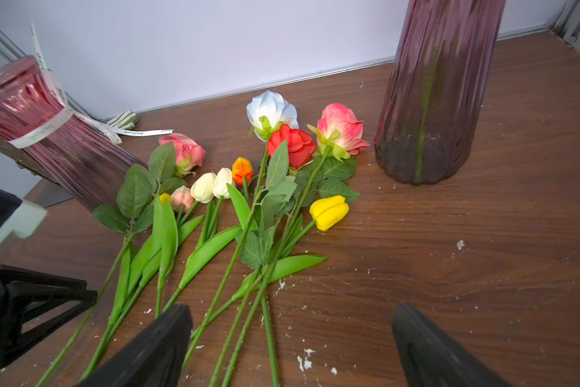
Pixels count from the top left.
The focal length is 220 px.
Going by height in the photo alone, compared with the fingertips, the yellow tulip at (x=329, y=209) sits higher.
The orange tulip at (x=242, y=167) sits 10.6 inches from the gripper's fingertips.
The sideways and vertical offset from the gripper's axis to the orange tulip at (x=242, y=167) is 2.4 inches to the left and 1.3 inches down.
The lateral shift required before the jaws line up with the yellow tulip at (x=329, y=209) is 2.2 inches to the right.
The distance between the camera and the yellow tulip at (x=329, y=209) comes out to 10.1 inches.
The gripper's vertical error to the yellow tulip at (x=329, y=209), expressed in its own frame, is 1.7 inches down.
